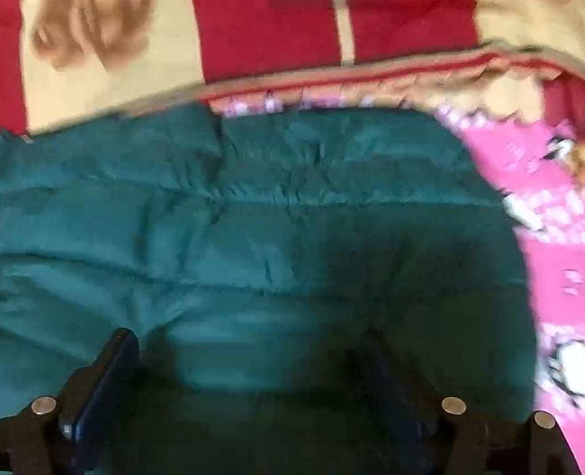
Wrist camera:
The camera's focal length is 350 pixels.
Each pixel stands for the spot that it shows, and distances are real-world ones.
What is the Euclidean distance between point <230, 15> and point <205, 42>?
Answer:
Point <205, 42> lies at a distance from point <230, 15> of about 3.8 cm.
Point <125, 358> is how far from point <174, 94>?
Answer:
The actual distance between point <174, 94> and point <125, 358> is close to 30.8 cm.
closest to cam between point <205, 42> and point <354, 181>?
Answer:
Of point <205, 42> and point <354, 181>, the lower depth value goes to point <354, 181>.
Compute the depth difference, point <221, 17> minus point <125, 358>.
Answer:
Relative to the camera, point <221, 17> is deeper than point <125, 358> by 19.7 cm.
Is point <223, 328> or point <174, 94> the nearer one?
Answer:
In the depth comparison of point <223, 328> and point <174, 94>, the closer one is point <223, 328>.
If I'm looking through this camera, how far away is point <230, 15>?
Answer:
Seen from the camera, point <230, 15> lies at a depth of 28.6 cm.
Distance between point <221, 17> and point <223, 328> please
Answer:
A straight line from point <221, 17> to point <223, 328> would be 30.0 cm long.
